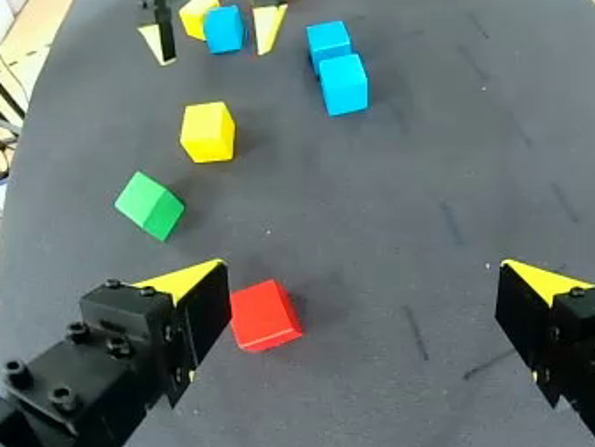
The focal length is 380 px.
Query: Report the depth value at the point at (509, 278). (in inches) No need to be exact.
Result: 4 in
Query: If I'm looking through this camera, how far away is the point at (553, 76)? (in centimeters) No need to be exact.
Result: 25 cm
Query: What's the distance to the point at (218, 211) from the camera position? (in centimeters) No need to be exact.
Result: 25 cm
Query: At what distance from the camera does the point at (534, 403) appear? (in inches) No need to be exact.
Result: 7 in
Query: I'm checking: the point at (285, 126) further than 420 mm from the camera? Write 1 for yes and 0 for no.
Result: 0
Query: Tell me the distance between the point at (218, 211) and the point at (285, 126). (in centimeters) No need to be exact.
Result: 8 cm
